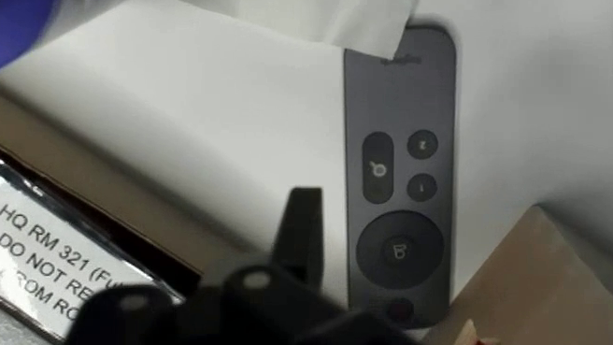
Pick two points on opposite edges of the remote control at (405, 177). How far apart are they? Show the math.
Real size ≈ 4.6 cm
Endpoints: (346, 177), (454, 177)
Apparent size = 454 − 346 = 108 px
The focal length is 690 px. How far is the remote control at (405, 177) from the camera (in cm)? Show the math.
Depth = focal length × real size ÷ apparent size = 690 × 4.6 ÷ 108 = 29.4 cm
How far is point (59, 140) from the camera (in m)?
0.267
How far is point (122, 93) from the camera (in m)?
0.273
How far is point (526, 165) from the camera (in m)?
0.302
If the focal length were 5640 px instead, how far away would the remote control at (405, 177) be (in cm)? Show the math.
Depth = focal length × real size ÷ apparent size = 5640 × 4.6 ÷ 108 = 240.2 cm
